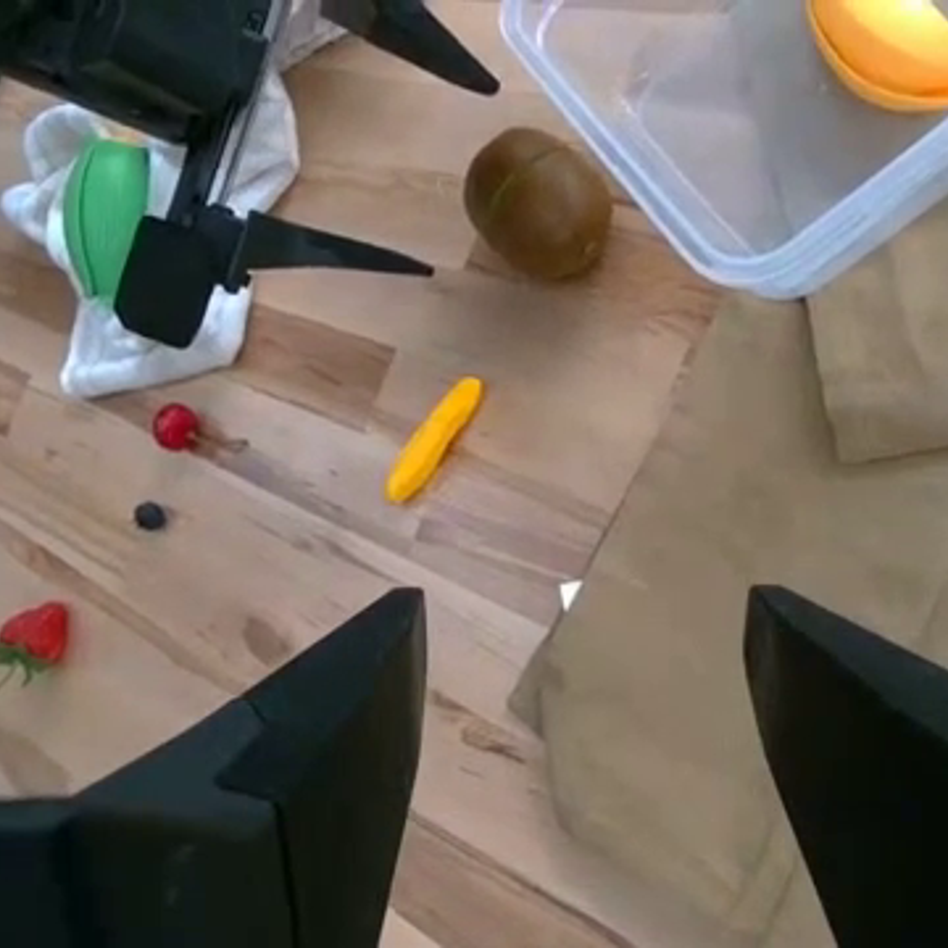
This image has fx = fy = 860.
Operator: Is the red berry near (175, 425) rightward of where the gripper currently is?
Robot: No
Operator: If I want the fingers aimed exactly at the strawberry near (30, 646), how do I shift them without going forward? Roughly is fine.
Robot: 27 cm to the left / 19 cm down
Operator: Camera distance of the red berry near (175, 425)? Roughly is fine.
Robot: 45 cm
Operator: please estimate depth for the strawberry near (30, 646)
Roughly is fine.
Robot: 46 cm
